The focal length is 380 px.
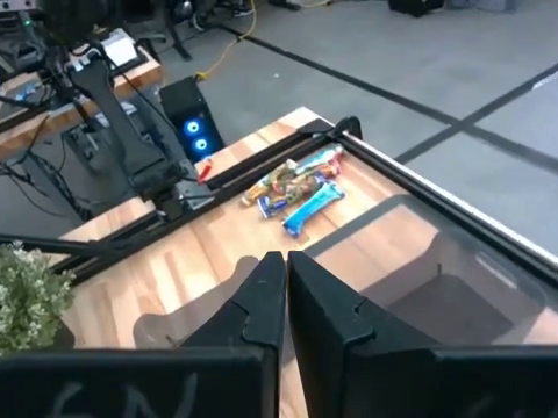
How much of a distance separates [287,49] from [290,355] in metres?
3.491

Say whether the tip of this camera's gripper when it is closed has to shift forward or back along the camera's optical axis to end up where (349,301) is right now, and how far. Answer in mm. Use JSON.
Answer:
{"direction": "back", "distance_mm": 33}

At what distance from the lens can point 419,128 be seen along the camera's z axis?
7.139 feet

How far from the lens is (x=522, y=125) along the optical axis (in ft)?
6.474

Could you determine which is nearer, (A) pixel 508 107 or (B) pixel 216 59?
(A) pixel 508 107

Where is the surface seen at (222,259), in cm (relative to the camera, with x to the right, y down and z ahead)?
(-9.9, 8.8, 65.8)

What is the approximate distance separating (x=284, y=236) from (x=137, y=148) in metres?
0.307

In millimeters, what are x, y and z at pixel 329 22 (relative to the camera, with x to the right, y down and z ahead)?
(496, -1849, 3777)

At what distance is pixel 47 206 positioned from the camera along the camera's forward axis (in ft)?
5.509

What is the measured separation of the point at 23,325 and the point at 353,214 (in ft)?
1.691

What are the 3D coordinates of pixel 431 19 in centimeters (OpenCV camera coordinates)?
(125.8, -157.0, 318.7)

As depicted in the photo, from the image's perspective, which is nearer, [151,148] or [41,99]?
[151,148]

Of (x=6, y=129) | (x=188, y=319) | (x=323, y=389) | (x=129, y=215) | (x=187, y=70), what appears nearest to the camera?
(x=323, y=389)

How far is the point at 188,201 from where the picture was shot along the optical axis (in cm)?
75.1

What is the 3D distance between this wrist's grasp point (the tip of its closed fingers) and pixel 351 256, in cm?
50.0

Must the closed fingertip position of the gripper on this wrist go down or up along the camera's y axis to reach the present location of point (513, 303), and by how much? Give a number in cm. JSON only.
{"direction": "down", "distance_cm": 9.0}

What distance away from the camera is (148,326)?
1.665 feet

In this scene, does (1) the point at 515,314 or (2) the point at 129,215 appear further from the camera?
(2) the point at 129,215

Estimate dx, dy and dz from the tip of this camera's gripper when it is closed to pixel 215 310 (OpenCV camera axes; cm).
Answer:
(-9.9, 13.3, 45.1)

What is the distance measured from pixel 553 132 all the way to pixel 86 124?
2.130 meters

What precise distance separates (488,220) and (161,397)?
0.617 m

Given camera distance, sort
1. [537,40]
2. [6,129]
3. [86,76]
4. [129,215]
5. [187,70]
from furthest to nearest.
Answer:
[187,70], [537,40], [6,129], [129,215], [86,76]

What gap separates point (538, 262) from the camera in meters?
0.500

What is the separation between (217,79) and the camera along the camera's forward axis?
3.506m

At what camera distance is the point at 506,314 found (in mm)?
464

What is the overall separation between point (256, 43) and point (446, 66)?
2.059 m

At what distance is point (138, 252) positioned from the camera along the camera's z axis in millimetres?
727
